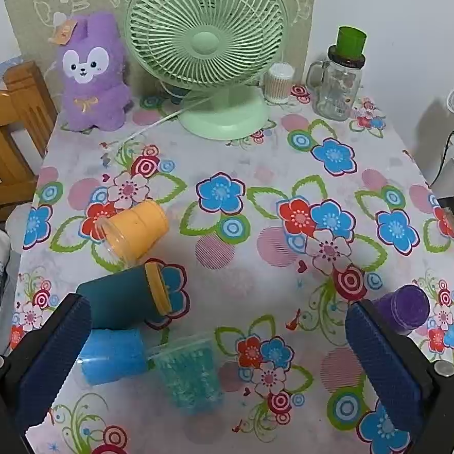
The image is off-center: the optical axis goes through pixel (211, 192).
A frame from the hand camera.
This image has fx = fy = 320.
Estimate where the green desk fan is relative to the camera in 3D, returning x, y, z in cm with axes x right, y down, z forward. (-1.2, -22.4, 34.0)
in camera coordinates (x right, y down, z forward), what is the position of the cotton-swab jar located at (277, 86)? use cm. (12.4, -24.3, 59.5)
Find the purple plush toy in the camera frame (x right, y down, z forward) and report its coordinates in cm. (-22.0, -25.8, 48.5)
